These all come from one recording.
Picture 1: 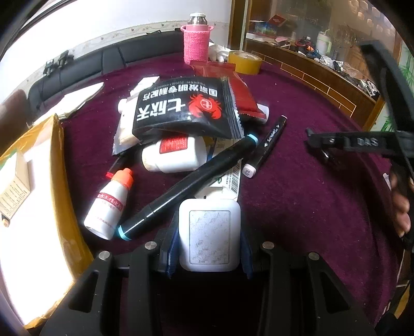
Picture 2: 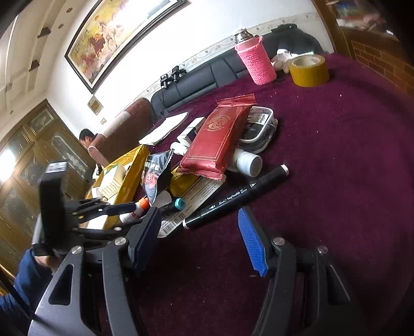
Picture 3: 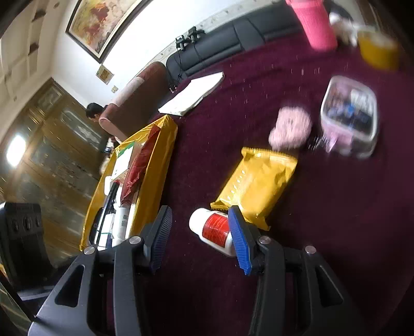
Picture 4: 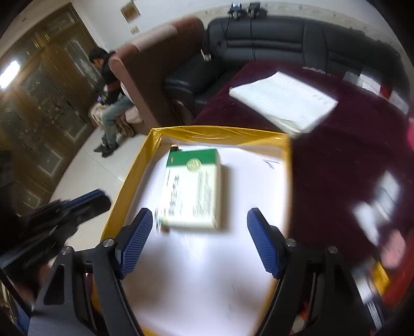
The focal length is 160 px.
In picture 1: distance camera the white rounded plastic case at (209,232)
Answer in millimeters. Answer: 93 mm
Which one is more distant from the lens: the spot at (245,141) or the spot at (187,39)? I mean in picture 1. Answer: the spot at (187,39)
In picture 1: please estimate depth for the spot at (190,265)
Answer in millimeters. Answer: 88 mm
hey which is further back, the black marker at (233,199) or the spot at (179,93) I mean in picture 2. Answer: the spot at (179,93)
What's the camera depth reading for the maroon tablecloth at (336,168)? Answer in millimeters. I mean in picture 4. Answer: 175 mm
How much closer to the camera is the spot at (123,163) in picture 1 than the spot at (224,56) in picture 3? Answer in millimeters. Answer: 857 mm
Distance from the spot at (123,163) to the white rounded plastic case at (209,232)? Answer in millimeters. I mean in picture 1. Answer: 118 mm
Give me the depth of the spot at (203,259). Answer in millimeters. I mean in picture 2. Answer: 152 mm
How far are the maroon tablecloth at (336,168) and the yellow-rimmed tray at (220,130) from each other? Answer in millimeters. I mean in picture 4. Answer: 193 mm
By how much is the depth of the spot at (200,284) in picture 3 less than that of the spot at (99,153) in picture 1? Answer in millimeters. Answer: 50 mm
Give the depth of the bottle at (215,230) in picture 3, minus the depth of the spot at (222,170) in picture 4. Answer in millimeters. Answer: -121 mm
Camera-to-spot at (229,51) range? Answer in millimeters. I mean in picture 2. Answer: 1109 mm
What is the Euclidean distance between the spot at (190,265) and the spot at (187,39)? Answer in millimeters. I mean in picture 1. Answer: 524 mm
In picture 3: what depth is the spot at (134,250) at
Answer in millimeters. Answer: 67 mm
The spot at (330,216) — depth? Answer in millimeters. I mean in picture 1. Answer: 133 mm
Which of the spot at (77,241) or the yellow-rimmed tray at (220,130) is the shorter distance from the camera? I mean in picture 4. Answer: the yellow-rimmed tray at (220,130)
